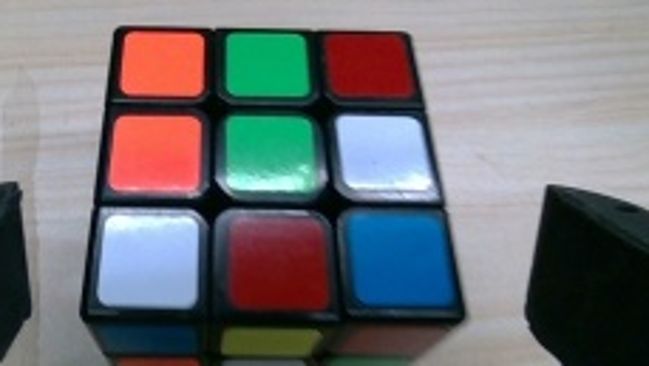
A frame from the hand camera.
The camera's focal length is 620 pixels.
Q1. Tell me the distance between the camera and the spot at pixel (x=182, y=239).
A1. Roughly 9.1 centimeters.

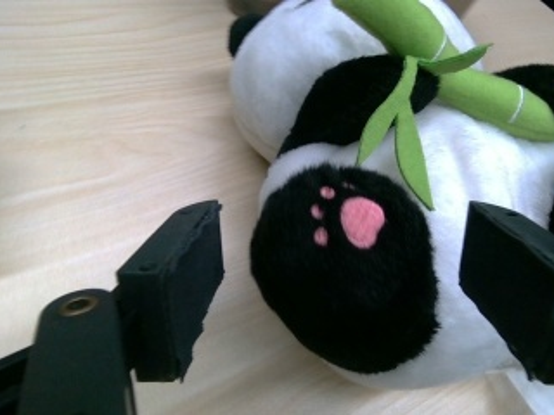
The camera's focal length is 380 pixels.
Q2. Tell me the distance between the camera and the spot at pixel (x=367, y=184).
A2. Roughly 12.3 centimeters.

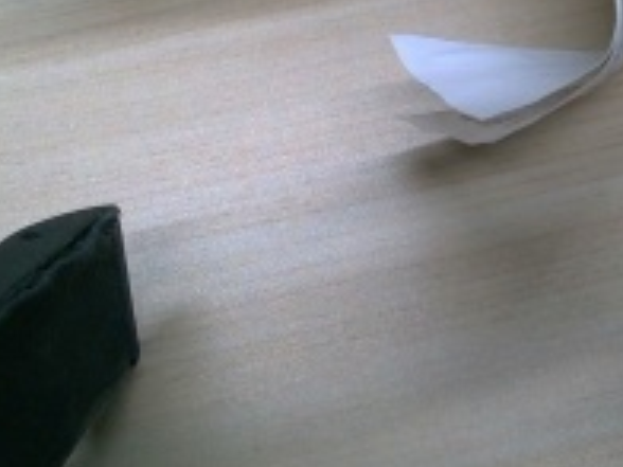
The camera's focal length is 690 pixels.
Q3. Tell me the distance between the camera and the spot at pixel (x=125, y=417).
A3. Roughly 9.9 centimeters.

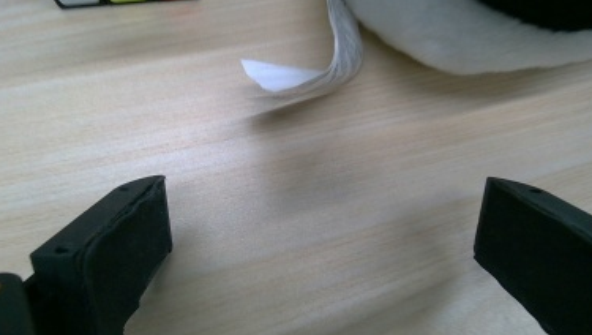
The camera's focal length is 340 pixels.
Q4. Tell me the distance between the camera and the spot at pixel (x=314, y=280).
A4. Roughly 10.0 centimeters.

